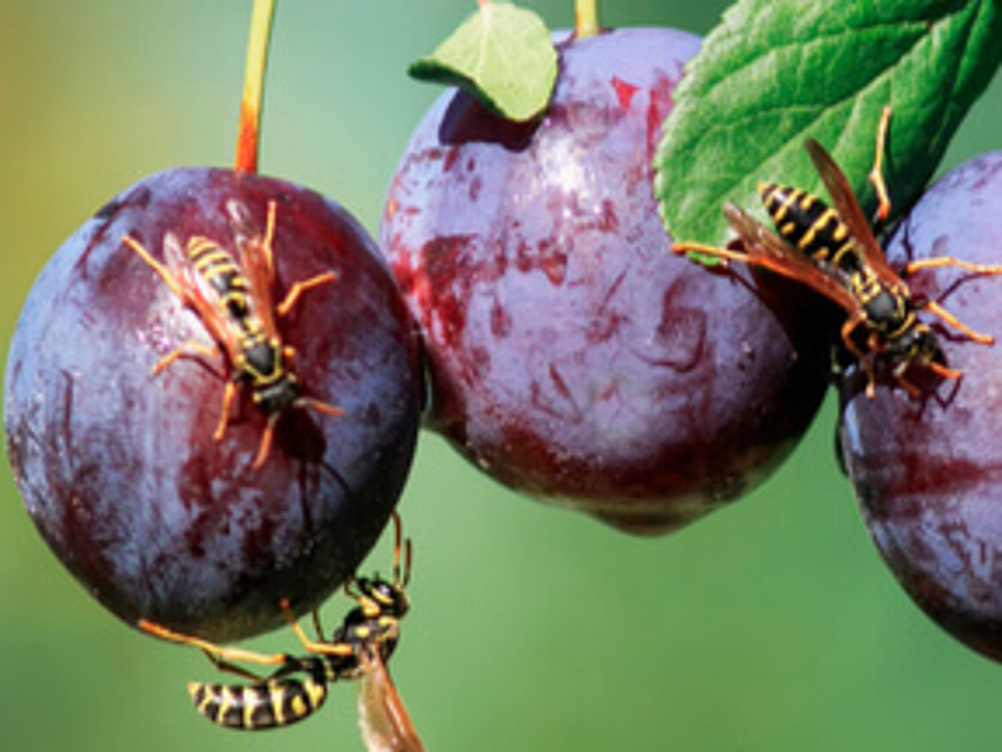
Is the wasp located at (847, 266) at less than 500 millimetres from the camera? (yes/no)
yes
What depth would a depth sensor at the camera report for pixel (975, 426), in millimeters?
about 249 millimetres
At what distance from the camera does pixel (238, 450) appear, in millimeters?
about 247 millimetres
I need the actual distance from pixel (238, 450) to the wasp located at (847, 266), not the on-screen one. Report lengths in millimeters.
about 45 millimetres
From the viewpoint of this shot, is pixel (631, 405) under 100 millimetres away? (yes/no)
no
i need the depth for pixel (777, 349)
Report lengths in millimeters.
about 258 millimetres
